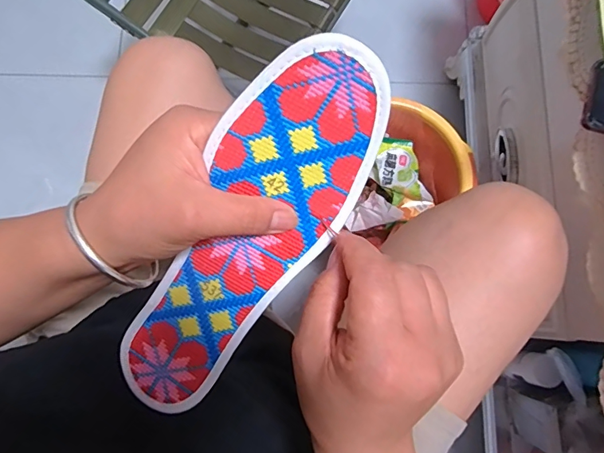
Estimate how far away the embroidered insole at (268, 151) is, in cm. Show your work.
Edges: (349, 36), (162, 411)
Actual size ≈ 24.1 cm
Size in the image = √((349 − 162)² + (411 − 36)²) = 419 px
Focal length ≈ 440 px
Depth = focal length × actual size / size in the image = 440 × 24.1 / 419 = 25.3 cm
